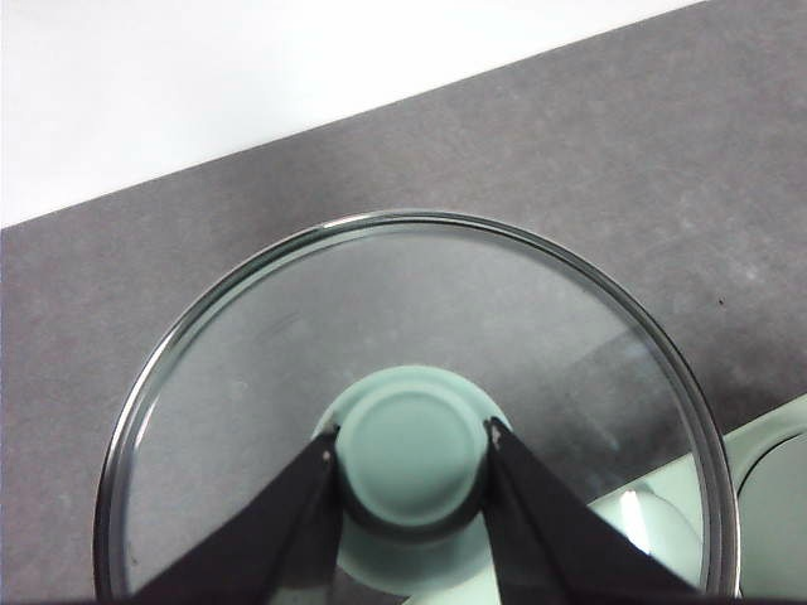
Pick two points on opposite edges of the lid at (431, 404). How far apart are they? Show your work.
Physical size ≈ 15.8 cm
Endpoints: (122, 415), (701, 396)
Size in pixels = √((701 - 122)² + (415 - 396)²) = 579 px
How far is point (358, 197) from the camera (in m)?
0.486
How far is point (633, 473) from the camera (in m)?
0.375
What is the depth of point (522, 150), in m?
0.511
